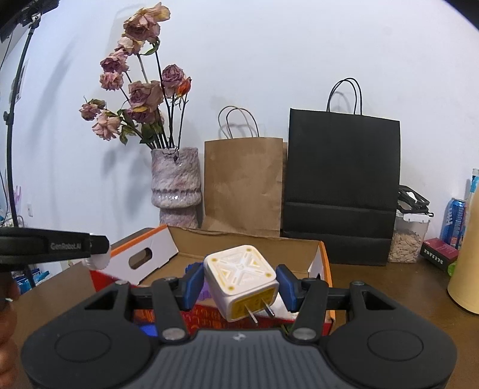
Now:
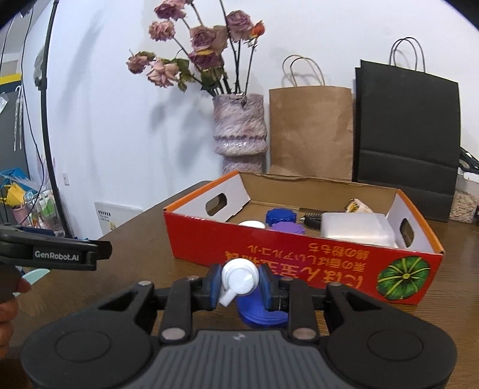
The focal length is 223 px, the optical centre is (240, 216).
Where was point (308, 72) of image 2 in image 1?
[243, 123]
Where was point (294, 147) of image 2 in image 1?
[224, 199]
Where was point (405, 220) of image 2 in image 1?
[318, 275]
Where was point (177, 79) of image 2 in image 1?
[119, 132]
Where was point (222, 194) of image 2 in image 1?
[148, 249]
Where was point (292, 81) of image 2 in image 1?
[228, 132]
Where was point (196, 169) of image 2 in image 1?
[141, 215]
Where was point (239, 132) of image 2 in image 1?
[171, 186]
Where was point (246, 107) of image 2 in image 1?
[179, 162]
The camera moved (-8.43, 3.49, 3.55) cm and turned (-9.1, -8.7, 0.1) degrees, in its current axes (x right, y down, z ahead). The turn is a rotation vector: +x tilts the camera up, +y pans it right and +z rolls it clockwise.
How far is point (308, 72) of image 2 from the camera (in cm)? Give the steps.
Match in image 1: (243, 123)
Lens distortion: too large to triangulate
Depth ≈ 46.3 cm
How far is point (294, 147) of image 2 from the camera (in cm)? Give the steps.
Match in image 1: (224, 199)
Lens distortion: too large to triangulate
Depth ≈ 49.9 cm
